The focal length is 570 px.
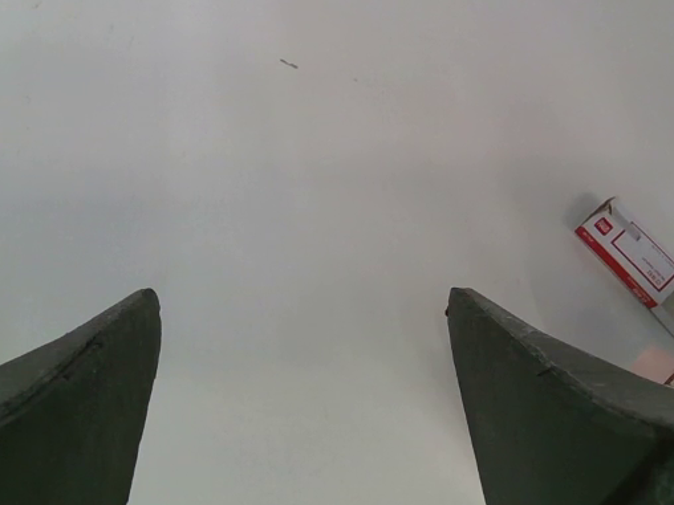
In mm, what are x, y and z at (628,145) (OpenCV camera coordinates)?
(220, -82, 439)

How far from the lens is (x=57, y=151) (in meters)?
0.301

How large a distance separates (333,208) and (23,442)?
0.886ft

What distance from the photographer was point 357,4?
0.420 metres

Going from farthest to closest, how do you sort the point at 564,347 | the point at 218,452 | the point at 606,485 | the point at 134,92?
the point at 134,92 > the point at 218,452 > the point at 564,347 > the point at 606,485

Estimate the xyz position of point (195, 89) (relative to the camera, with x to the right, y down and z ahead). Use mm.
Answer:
(-87, -100, 345)

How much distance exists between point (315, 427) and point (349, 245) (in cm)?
10.3

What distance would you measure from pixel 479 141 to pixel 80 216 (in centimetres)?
26.0

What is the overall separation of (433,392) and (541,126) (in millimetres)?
223

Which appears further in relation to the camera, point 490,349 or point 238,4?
point 238,4

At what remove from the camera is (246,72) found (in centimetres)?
36.3

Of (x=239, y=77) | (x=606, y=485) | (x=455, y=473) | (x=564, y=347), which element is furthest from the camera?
(x=239, y=77)

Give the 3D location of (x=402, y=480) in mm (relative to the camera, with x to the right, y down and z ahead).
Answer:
(32, 111, 283)

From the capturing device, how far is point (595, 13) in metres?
0.503

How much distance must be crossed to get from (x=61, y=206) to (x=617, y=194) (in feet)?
1.194

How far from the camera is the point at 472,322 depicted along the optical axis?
0.130m

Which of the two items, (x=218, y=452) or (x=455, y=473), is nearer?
(x=218, y=452)

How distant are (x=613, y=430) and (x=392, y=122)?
0.326 m

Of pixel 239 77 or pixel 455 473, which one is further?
pixel 239 77

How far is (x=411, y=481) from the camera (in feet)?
0.933

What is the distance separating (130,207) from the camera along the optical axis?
301 mm

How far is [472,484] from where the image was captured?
11.53 inches

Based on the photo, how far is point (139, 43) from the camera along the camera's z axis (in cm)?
34.8
